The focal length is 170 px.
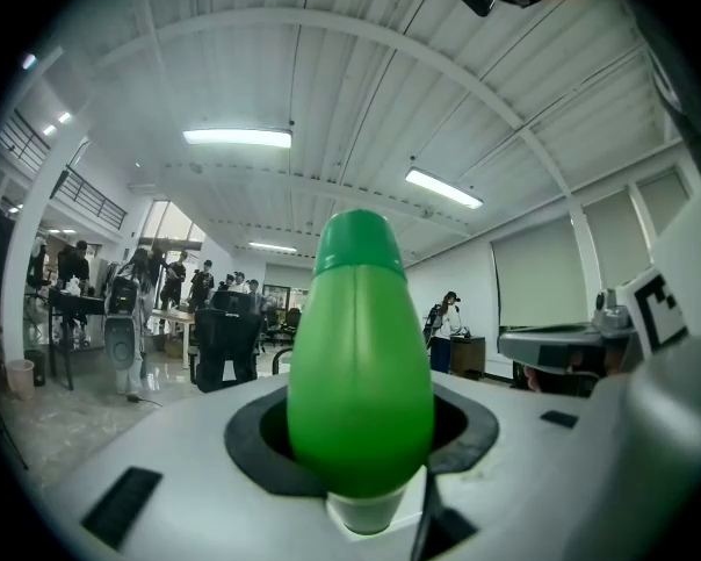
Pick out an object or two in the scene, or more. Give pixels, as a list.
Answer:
- bottle (360, 365)

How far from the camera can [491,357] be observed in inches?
103.69

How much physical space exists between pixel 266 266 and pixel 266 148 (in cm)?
360.0

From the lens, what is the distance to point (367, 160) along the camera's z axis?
190.5 centimetres

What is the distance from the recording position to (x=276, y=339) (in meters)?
4.799

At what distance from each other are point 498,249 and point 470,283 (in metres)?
0.931

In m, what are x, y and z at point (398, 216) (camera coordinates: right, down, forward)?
(0.896, -1.203, 3.104)

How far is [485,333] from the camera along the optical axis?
2.842 m

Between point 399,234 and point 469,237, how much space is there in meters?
1.491

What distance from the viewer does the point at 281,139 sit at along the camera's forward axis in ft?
4.412

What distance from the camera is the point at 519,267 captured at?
235.8 cm

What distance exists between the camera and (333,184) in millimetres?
2351

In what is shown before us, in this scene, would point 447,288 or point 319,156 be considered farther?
point 447,288

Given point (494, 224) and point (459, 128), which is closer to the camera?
point (459, 128)

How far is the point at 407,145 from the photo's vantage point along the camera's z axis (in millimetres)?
1601

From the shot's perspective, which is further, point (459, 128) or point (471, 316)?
point (471, 316)

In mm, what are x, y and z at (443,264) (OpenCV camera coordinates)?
(2341, -409, 4053)

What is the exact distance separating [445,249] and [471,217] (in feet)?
3.761
